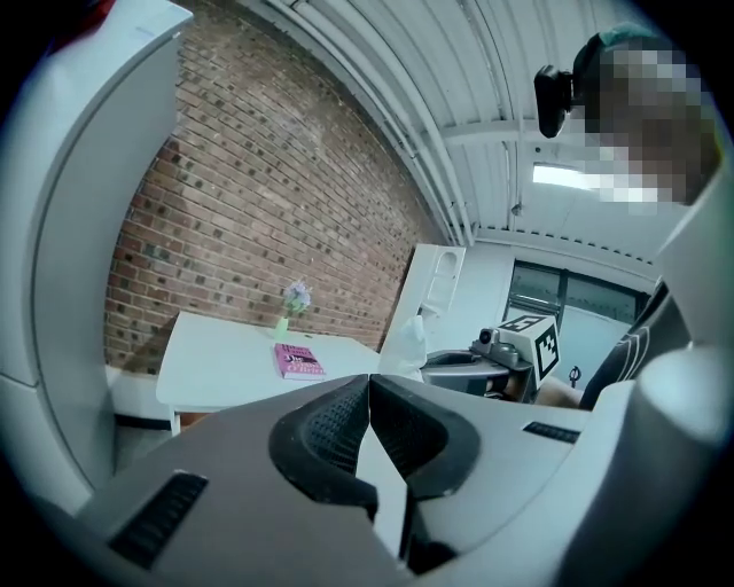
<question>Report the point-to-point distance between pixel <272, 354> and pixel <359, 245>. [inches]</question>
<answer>Roughly 41.9 inches in a straight line.</answer>
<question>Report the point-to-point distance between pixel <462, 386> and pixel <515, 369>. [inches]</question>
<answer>Roughly 2.7 inches in a straight line.</answer>
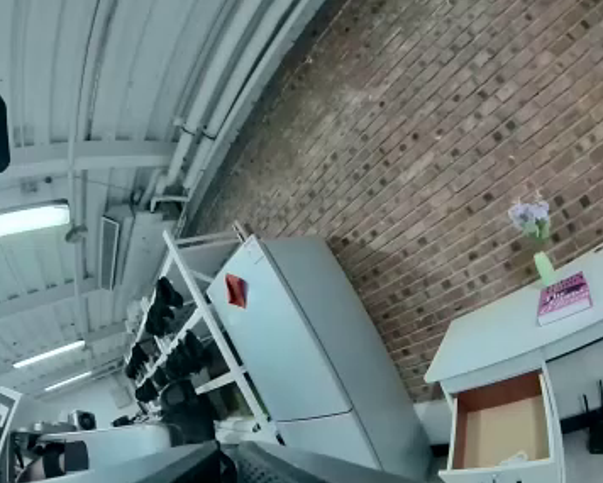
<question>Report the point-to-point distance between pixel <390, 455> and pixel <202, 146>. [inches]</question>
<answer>Roughly 89.2 inches in a straight line.</answer>
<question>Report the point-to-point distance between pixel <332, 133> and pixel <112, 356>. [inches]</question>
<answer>Roughly 188.1 inches in a straight line.</answer>
